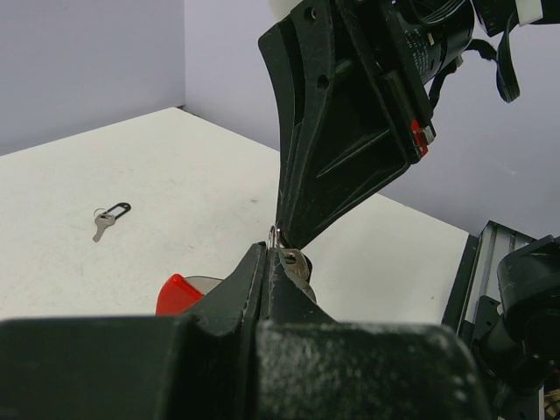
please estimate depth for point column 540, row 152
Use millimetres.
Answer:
522 mm
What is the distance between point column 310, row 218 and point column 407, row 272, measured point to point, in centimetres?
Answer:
35.8 cm
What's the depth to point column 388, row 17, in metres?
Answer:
0.162 m
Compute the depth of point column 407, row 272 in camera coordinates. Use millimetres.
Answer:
478 mm
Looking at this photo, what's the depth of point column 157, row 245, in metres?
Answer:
0.452 m
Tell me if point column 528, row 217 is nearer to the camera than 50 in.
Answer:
yes
